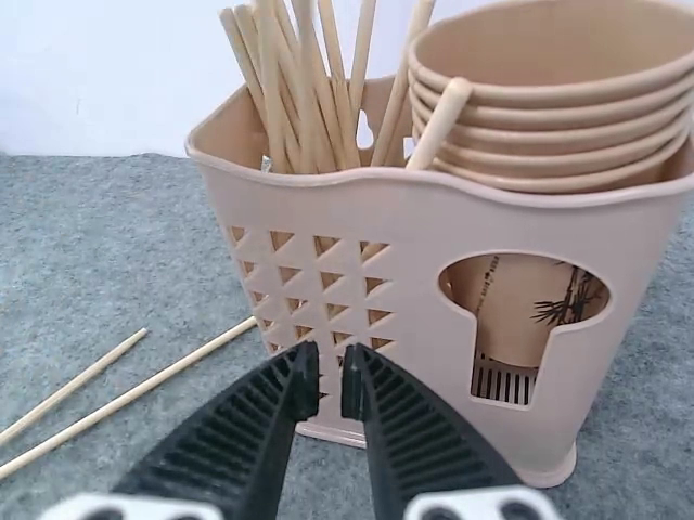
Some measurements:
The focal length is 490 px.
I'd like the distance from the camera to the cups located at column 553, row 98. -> 10.8cm
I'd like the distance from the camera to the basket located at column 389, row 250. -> 15.4cm
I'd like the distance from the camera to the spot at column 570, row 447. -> 21.8cm
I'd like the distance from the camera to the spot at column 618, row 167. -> 12.2cm
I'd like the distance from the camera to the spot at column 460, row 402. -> 20.5cm
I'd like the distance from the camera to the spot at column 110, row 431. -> 26.3cm
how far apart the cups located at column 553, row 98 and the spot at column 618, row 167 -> 2.9cm
